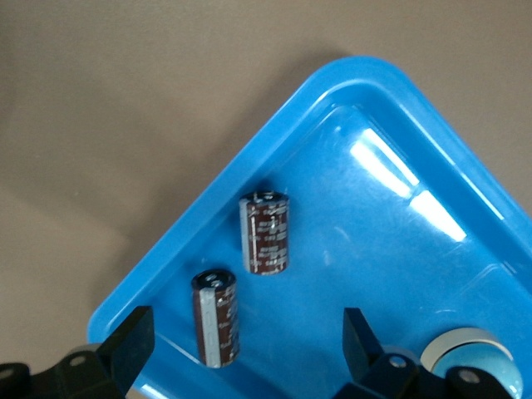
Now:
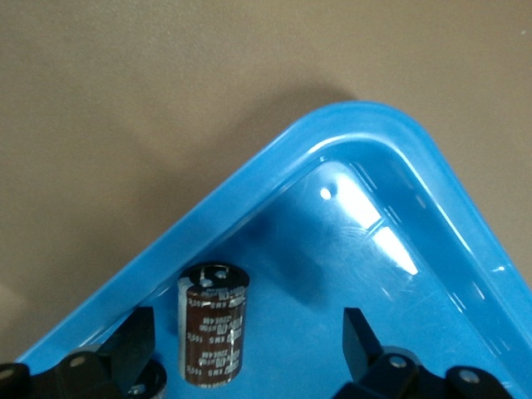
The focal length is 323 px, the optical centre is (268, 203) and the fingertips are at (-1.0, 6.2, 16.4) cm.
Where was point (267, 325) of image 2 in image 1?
[306, 238]
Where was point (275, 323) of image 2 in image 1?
[312, 236]
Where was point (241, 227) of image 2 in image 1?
[279, 163]
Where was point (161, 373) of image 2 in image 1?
[231, 275]
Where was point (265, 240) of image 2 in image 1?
[298, 171]
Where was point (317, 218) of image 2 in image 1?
[336, 151]
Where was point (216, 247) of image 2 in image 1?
[263, 178]
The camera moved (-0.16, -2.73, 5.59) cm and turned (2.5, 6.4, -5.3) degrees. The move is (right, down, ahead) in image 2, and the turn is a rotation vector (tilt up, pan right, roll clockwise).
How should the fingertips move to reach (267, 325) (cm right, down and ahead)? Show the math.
In image 1: (306, 238)
Lens distortion: small
Corrected for the turn = (306, 238) rotated by (-2.5, -6.4, 5.3) degrees = (266, 254)
Shift in y = 254 - 325 = -71 px
Pixels from centre = 254 - 203 = 51 px
Depth = (focal length * move down - pixels from centre * move ahead) / shift = (323 * (-2.73) - 51 * 5.59) / (-71) = (-881.79 - 285.09) / (-71) = -1166.88 / (-71) = 16.4 cm
Right of the camera = (x - centre x) * depth / focal length = (267 - 268) * 16.4 / 323 = -0.1 cm
Down from the camera = (y - centre y) * depth / focal length = (325 - 203) * 16.4 / 323 = 6.2 cm
From the fingertips = (right, down, depth) - fingertips = (-0.1, 6.2, 16.4) - (-1.0, 6.2, 16.4) = (0.9, 0.0, 0.0) cm
Between the fingers? yes
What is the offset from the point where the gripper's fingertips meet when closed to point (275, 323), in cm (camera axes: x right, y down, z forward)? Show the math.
In image 1: (312, 236)
Lens distortion: small
Corrected for the turn = (312, 236) rotated by (-2.5, -6.4, 5.3) degrees = (272, 252)
Shift in y = 252 - 323 = -71 px
Pixels from centre = 252 - 203 = 49 px
Depth = (focal length * move down - pixels from centre * move ahead) / shift = (323 * (-2.73) - 49 * 5.59) / (-71) = (-881.79 - 273.91) / (-71) = -1155.7 / (-71) = 16.3 cm
Right of the camera = (x - centre x) * depth / focal length = (275 - 268) * 16.3 / 323 = 0.4 cm
Down from the camera = (y - centre y) * depth / focal length = (323 - 203) * 16.3 / 323 = 6.1 cm
From the fingertips = (right, down, depth) - fingertips = (0.4, 6.1, 16.3) - (-1.0, 6.2, 16.4) = (1.4, -0.1, -0.1) cm
Between the fingers? yes
